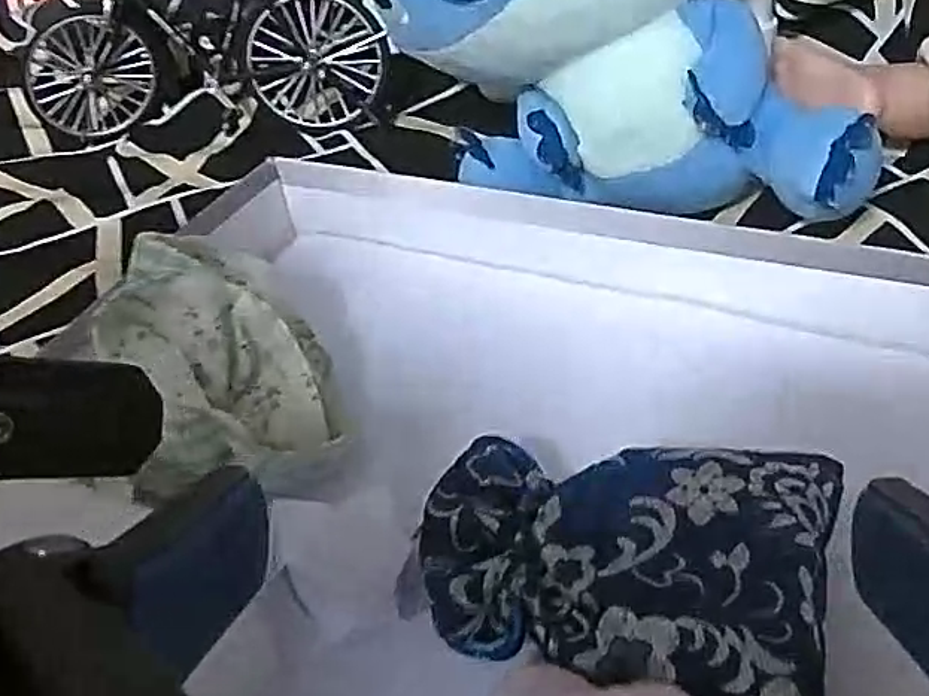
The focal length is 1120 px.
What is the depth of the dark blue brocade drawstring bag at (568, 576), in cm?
24.5
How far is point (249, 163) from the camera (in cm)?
46.9
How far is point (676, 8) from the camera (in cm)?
36.6
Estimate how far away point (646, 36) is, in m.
0.366
